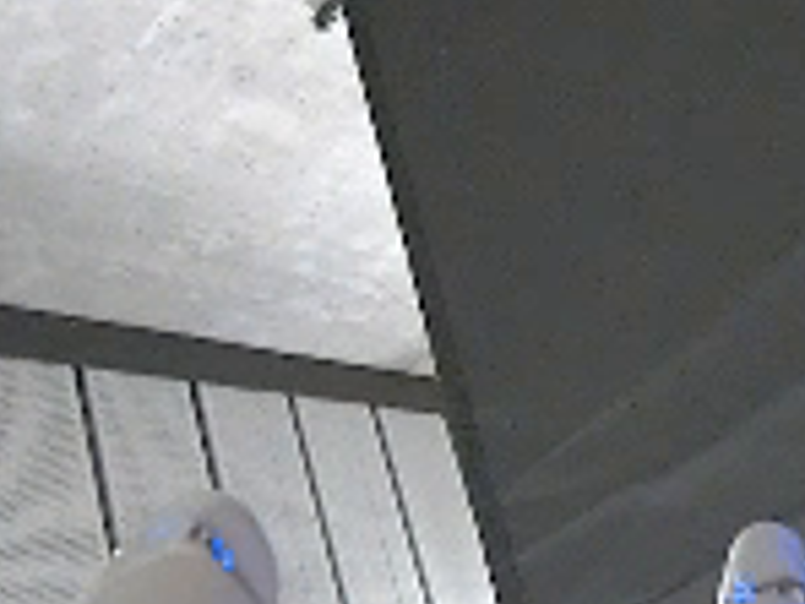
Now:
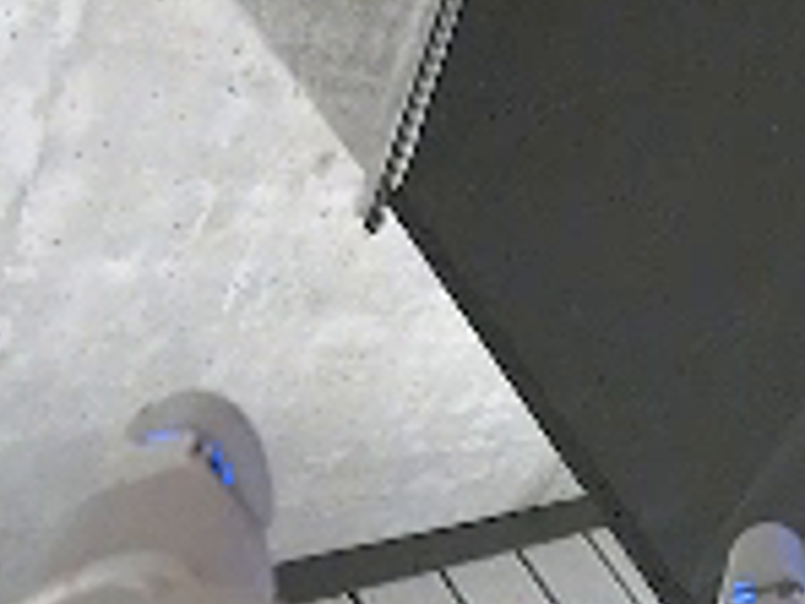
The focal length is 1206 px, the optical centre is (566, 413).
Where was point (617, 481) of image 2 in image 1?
[472, 371]
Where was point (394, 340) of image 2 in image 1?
[310, 149]
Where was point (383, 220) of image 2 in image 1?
[333, 21]
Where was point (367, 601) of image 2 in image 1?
[205, 395]
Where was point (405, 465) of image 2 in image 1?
[286, 280]
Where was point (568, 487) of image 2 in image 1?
[427, 360]
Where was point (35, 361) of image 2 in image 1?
out of view
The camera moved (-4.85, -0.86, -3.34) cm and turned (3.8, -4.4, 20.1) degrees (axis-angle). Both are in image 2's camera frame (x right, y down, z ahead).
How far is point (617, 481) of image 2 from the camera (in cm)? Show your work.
Same point in image 1: (472, 371)
Lens distortion: small
With the camera's turn undone = (472, 371) rotated by (-3.8, 4.4, -20.1) degrees = (568, 468)
Disparity in x = 568 - 617 = -49 px
Pixels from centre = 568 - 566 = 2 px
Depth = (focal length * move right - pixels from centre * move ahead) / disparity = (1206 * (-4.85) - 2 * (-3.34)) / (-49) = (-5849.1 - (-6.68)) / (-49) = -5842.42 / (-49) = 119.2 cm
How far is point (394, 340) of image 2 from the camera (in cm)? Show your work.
Same point in image 1: (310, 149)
Lens distortion: small, but non-square pixels can throw off triangulation
Estimated depth ≈ 165.6 cm
